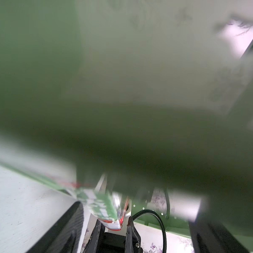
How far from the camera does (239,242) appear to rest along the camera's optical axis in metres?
0.056

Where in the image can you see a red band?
(113, 228)

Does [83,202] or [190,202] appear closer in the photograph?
[83,202]

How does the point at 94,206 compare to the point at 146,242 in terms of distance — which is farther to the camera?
the point at 146,242

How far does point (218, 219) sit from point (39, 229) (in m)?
0.315

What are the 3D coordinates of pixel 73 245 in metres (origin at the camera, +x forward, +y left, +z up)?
(0.082, 0.029, -0.062)

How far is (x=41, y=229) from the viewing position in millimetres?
292

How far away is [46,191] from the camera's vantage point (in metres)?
0.281

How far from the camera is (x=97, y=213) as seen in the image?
12.0 cm

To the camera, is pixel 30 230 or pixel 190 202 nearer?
pixel 190 202

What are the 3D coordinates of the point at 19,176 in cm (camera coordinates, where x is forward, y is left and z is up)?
(21.2, 14.8, -6.5)

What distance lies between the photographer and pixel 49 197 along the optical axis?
0.296 m

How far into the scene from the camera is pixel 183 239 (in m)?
0.610

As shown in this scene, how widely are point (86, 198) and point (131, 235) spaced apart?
18.4 cm

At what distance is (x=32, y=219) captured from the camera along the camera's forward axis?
10.22 inches

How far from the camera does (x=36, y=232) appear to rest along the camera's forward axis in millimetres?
277

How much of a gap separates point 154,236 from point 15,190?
24.48 inches
